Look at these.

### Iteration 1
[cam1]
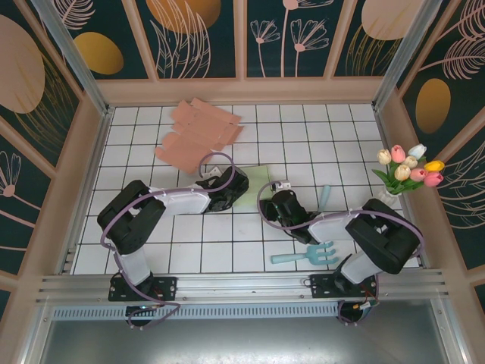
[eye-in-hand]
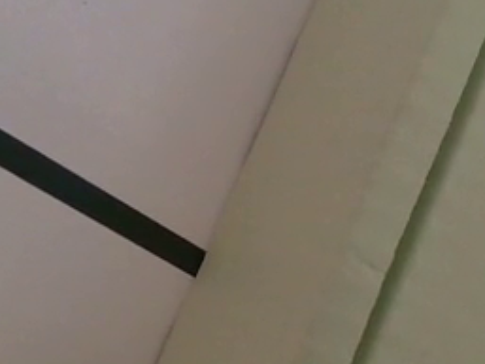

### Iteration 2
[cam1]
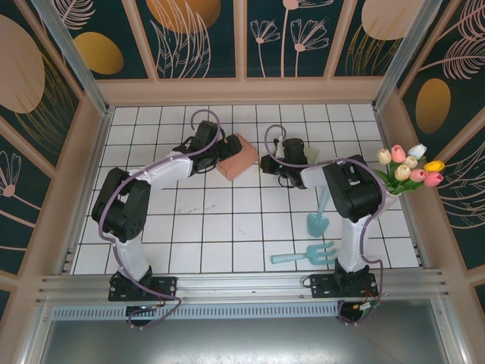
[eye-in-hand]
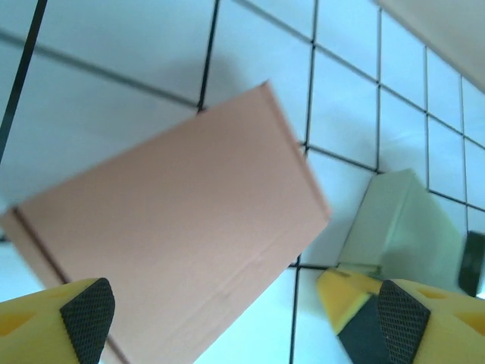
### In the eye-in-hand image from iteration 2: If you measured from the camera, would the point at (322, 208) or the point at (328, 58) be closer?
the point at (322, 208)

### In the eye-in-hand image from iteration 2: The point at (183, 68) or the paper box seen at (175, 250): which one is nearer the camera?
Closer: the paper box seen at (175, 250)

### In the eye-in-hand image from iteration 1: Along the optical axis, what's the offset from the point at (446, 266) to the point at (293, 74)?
Around 29mm deeper.

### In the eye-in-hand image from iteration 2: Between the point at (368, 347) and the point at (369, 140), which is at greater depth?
The point at (369, 140) is the farther one.

